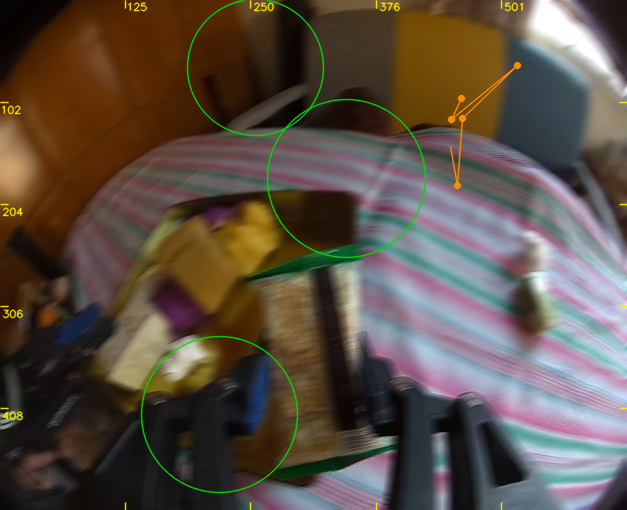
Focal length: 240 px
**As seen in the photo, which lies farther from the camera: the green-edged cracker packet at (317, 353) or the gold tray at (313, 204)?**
gold tray

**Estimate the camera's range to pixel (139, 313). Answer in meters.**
0.207

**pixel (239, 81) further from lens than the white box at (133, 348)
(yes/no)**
yes

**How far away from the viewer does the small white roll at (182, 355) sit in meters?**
0.203

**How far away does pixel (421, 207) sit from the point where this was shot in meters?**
0.300

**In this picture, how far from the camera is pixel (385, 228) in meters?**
0.288

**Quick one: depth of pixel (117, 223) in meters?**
0.426

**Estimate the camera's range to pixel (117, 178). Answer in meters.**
0.607

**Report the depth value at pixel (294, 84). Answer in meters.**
0.843

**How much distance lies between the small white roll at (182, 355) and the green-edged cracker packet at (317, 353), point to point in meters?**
0.173

